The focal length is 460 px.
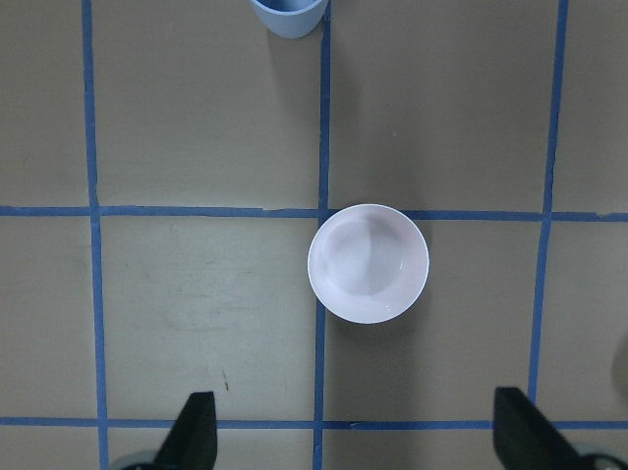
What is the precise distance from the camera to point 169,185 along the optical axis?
0.479 m

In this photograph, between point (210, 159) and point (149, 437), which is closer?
point (210, 159)

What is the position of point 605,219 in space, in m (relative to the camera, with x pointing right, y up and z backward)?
(0.310, 0.017, -0.481)

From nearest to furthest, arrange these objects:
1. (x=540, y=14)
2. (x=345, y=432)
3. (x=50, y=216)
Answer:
(x=540, y=14), (x=50, y=216), (x=345, y=432)

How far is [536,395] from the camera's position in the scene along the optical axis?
508 mm

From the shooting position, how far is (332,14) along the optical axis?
45.4 centimetres

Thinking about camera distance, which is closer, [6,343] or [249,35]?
[249,35]

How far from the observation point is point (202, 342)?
50.3cm

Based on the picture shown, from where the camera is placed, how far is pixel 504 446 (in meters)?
0.128

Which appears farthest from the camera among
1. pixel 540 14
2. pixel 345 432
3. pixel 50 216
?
pixel 345 432

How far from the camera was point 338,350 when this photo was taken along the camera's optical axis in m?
0.503

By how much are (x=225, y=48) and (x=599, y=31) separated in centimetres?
37.5

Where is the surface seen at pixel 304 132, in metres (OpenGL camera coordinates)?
(-0.010, 0.105, -0.471)

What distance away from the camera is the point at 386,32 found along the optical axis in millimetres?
456

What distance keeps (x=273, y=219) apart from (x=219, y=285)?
0.092 metres

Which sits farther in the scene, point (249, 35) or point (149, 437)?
point (149, 437)

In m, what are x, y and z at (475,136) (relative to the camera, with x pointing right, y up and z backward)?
(0.166, 0.101, -0.470)

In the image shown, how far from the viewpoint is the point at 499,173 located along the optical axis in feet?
1.559

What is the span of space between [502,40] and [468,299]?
0.269 meters

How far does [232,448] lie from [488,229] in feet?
1.225

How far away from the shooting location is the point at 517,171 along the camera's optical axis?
0.475m

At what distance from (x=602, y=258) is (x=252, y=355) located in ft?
1.289

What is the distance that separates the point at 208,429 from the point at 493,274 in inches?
16.66
